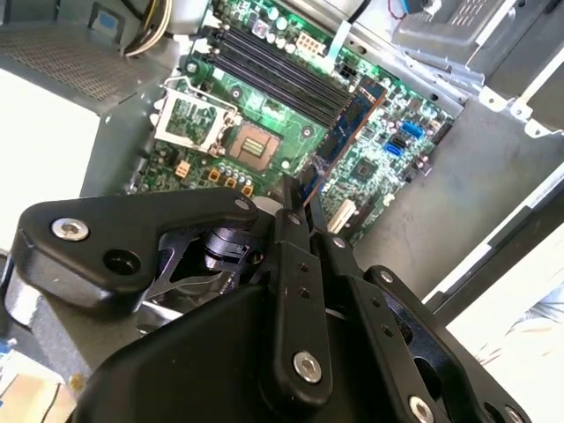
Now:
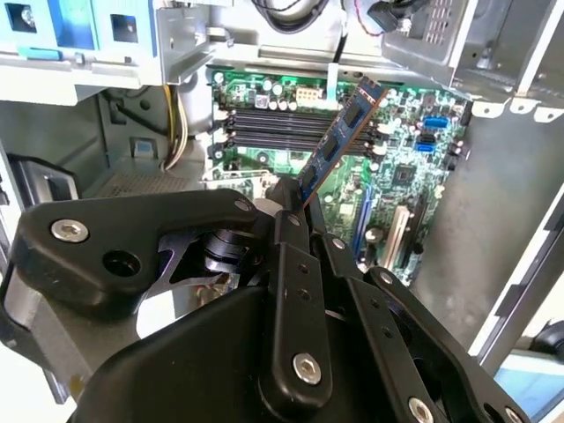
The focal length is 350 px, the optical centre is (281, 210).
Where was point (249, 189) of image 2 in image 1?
[209, 120]
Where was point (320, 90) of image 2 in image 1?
[323, 45]
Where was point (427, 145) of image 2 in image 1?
[397, 149]
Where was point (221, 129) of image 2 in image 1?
[206, 40]
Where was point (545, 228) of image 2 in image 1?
[488, 243]
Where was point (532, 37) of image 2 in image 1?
[523, 81]
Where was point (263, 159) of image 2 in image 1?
[236, 94]
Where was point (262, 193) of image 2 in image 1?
[220, 130]
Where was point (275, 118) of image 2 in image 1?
[267, 54]
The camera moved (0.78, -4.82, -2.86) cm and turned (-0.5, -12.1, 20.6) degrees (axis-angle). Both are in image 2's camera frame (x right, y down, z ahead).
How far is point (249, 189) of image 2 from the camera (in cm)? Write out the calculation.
Same point in image 1: (209, 120)
Lens distortion: small
Corrected for the turn = (209, 120) rotated by (0.5, 12.1, -20.6) degrees = (256, 137)
Shift in y = 137 − 189 = -52 px
Pixels from centre = 137 − 210 = -73 px
Depth = (focal length × move down − pixels from centre × move ahead) ÷ shift = (350 × (-4.82) − (-73) × (-2.86)) ÷ (-52) = (-1687 − 208.78) ÷ (-52) = -1895.78 ÷ (-52) = 36.5 cm
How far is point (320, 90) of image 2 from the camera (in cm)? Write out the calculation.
Same point in image 1: (323, 45)
Lens distortion: small
Corrected for the turn = (323, 45) rotated by (0.5, 12.1, -20.6) degrees = (335, 18)
Shift in y = 18 − 90 = -72 px
Pixels from centre = 18 − 210 = -192 px
Depth = (focal length × move down − pixels from centre × move ahead) ÷ shift = (350 × (-4.82) − (-192) × (-2.86)) ÷ (-72) = (-1687 − 549.12) ÷ (-72) = -2236.12 ÷ (-72) = 31.1 cm
